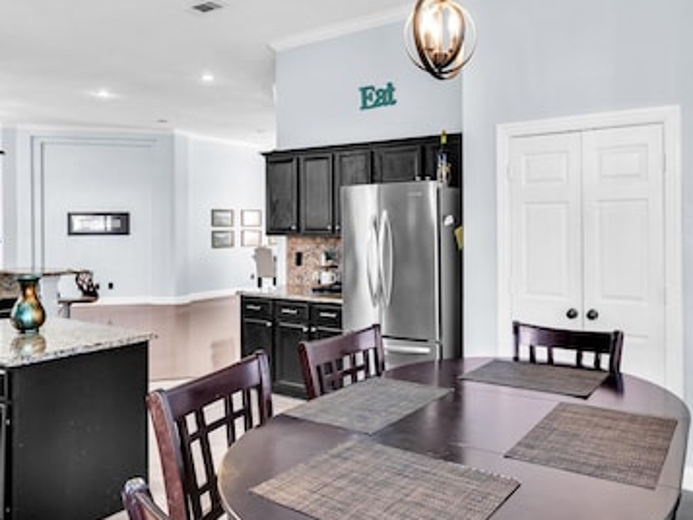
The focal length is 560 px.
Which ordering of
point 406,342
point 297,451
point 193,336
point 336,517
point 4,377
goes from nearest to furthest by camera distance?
1. point 336,517
2. point 297,451
3. point 4,377
4. point 406,342
5. point 193,336

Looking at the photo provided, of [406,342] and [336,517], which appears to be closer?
[336,517]

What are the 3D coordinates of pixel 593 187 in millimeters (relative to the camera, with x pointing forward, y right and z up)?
(3025, 1419, 417)

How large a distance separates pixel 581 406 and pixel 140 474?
2.52 metres

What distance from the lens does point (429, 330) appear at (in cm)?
386

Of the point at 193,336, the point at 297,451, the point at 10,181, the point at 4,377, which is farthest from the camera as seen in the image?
the point at 10,181

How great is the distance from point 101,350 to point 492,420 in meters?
2.13

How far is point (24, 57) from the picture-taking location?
642cm

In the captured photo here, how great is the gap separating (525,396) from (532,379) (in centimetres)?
21

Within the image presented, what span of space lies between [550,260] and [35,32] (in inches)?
202

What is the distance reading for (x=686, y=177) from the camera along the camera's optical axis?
274 centimetres

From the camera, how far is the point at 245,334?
18.1 ft

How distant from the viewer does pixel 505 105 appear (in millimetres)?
3348

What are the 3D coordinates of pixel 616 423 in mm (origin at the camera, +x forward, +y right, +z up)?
(1612, 813, -491)

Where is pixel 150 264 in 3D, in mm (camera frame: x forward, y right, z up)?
(10984, -3475, -50)

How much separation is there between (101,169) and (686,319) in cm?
1034

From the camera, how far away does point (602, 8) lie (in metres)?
2.94

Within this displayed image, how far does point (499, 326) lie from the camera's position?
3419 mm

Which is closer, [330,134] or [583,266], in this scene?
[583,266]

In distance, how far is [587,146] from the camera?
9.94ft

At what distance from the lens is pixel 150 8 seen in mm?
4828

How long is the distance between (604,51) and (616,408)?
2.14 m

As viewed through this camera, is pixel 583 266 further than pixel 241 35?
No
